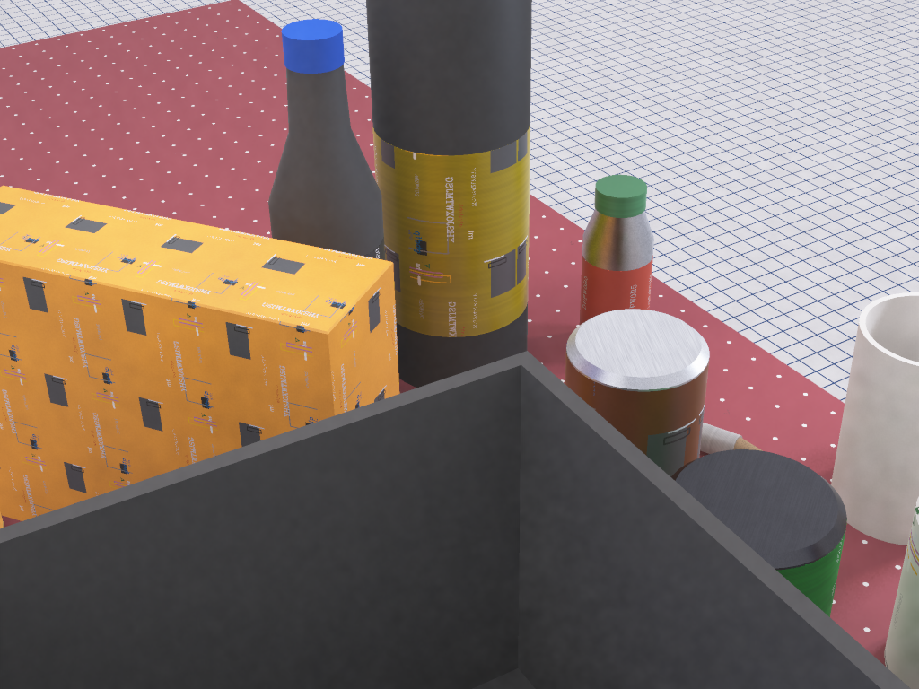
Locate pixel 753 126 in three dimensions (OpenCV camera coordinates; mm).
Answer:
(707, -526, 3281)

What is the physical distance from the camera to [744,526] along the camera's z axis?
1.772 feet

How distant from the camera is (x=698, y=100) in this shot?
11.198ft

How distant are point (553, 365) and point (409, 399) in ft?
1.082

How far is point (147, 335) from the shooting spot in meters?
0.608

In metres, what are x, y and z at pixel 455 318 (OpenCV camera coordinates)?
(-0.002, -0.015, 0.781)

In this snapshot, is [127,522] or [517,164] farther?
[517,164]

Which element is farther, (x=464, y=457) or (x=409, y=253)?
(x=409, y=253)

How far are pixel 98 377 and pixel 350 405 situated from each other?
0.125 meters

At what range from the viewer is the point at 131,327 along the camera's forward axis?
60.9cm

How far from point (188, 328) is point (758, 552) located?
259 mm

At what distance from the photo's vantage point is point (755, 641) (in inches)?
17.35

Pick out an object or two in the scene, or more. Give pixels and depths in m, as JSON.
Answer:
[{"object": "box", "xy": [169, 344], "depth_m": 0.605}]

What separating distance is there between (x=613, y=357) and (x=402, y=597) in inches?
5.84

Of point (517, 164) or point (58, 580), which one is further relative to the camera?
point (517, 164)

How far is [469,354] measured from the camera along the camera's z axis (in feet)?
2.611

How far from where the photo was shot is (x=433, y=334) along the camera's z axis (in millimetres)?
789

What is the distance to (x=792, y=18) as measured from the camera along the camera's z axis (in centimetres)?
389.6
